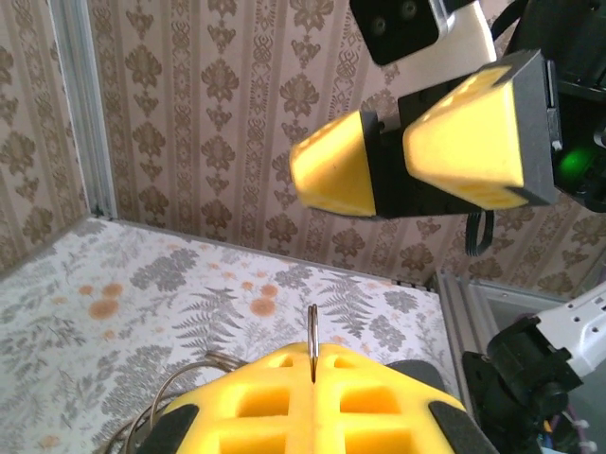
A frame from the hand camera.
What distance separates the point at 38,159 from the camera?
Around 631 mm
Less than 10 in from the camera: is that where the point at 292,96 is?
No
